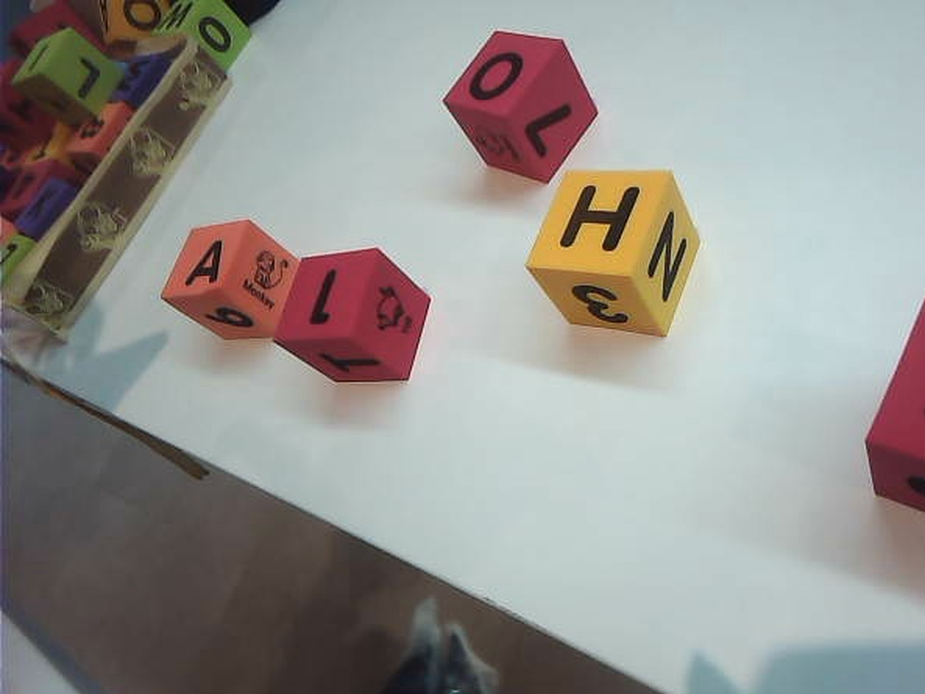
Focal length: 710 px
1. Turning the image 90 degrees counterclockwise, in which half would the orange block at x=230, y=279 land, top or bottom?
bottom
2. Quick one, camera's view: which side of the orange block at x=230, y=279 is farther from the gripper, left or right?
left
